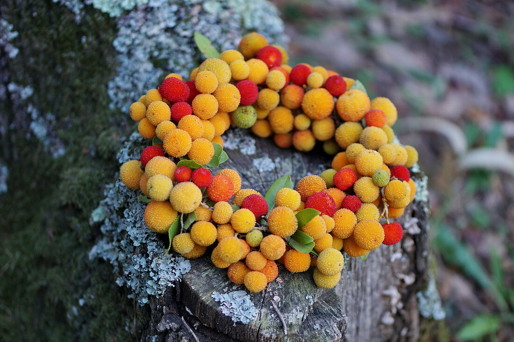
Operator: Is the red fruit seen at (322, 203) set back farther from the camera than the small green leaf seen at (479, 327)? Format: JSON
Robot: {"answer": false}
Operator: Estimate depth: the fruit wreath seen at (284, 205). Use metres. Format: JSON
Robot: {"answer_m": 0.407}
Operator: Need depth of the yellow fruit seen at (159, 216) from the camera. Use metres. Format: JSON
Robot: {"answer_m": 0.389}
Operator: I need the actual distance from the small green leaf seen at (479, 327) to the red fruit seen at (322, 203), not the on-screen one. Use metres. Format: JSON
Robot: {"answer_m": 0.405}
